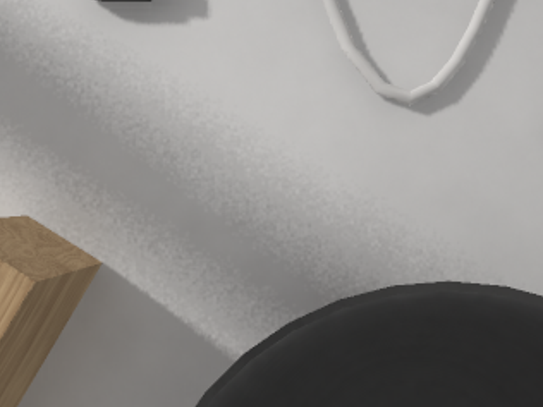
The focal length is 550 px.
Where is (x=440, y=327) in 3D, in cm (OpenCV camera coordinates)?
(6.9, 5.0, 21.7)

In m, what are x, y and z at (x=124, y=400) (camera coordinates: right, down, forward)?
(-0.068, 0.092, 0.261)

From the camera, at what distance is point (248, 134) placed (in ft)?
0.82

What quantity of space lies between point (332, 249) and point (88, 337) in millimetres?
121

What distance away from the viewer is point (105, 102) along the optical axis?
10.20 inches

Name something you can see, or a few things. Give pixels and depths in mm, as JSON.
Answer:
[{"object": "bowl", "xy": [500, 400], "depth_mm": 231}]

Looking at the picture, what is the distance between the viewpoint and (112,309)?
0.26m

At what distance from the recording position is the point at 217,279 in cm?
25.4

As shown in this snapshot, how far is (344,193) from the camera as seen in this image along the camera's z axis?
245 millimetres

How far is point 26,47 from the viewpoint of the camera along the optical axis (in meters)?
0.26

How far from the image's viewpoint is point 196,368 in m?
0.26

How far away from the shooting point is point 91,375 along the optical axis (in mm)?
263
